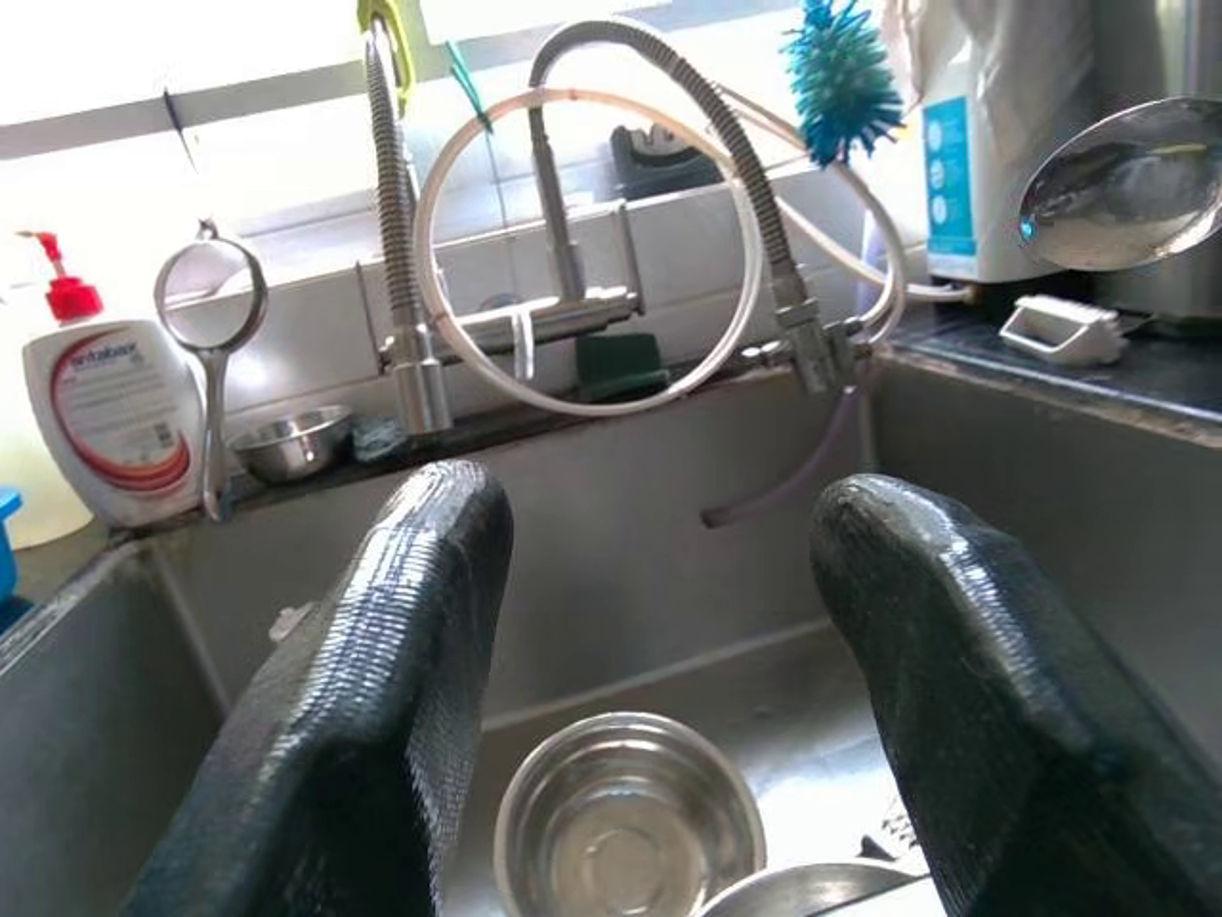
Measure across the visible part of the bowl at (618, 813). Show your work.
Physical span ~ 14.5 cm
Edge pixels: (499, 813), (758, 813)
Span in the image = 758 - 499 = 259 px
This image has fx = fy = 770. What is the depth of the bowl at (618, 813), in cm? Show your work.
Distance from the camera = focal length * physical span / span in the image = 770 * 14.5 / 259 = 43.1 cm
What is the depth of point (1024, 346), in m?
0.439
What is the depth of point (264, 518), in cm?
52.0
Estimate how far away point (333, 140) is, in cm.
56.8
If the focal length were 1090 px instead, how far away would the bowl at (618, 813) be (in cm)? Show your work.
Distance from the camera = focal length * physical span / span in the image = 1090 * 14.5 / 259 = 61.0 cm
